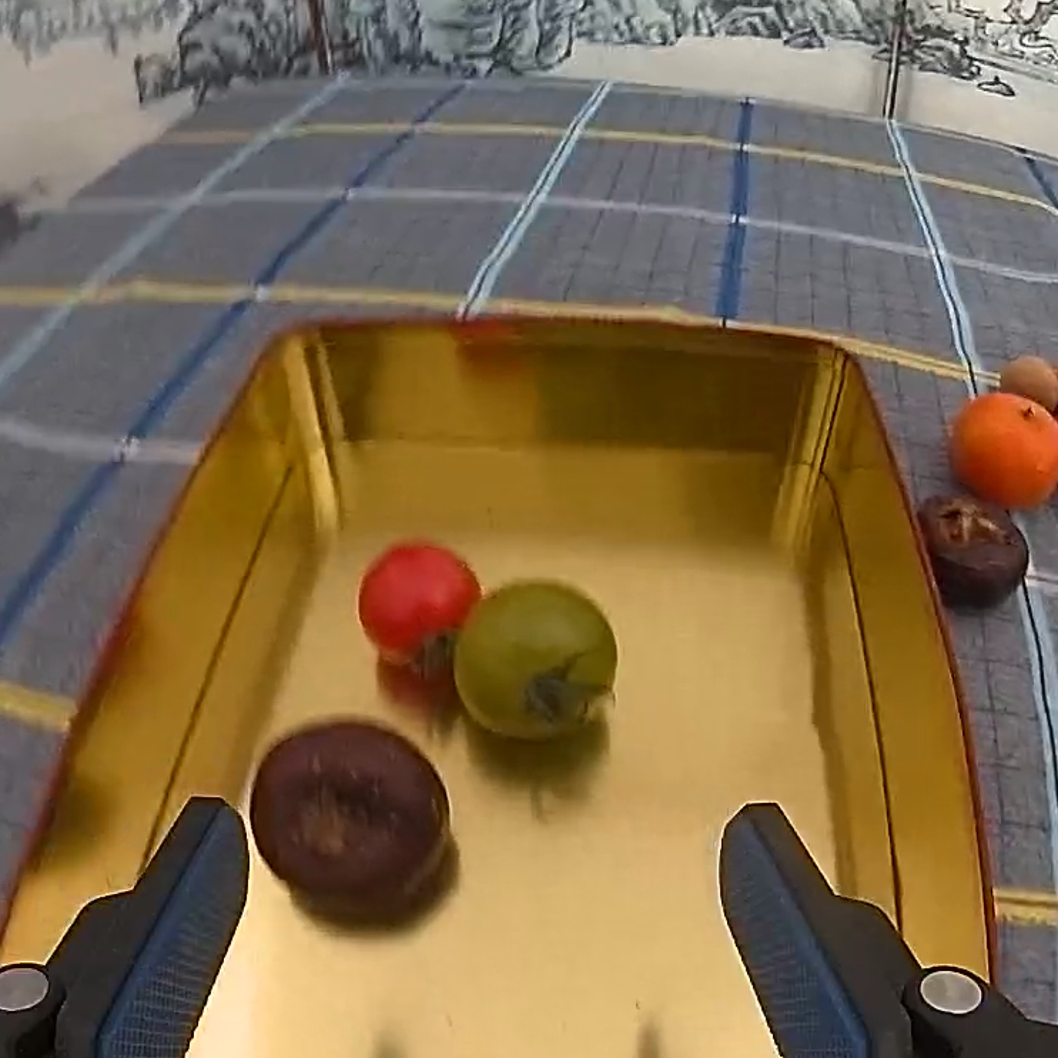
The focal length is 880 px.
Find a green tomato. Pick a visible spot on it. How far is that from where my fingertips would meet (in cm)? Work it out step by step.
Where the fingertips would meet: pixel (477, 810), depth ≈ 13.1 cm
Green tomato: pixel (535, 660), depth ≈ 19.2 cm
Ahead = object depth - fingertip depth = 19.2 - 13.1 = 6.1 cm
Right of the fingertips ≈ 1.3 cm
Down from the fingertips ≈ -1.8 cm
Distance = √(ahead² + right² + down²) = √(6.1² + 1.3² + (-1.8)²) = 6.5 cm
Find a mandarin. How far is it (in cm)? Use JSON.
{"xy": [1008, 449], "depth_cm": 23.7}
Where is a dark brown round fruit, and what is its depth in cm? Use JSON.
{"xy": [352, 824], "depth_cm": 17.4}
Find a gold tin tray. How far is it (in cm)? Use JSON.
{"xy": [906, 618], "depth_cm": 18.8}
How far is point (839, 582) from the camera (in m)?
0.237
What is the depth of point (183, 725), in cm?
21.3
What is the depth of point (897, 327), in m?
0.327
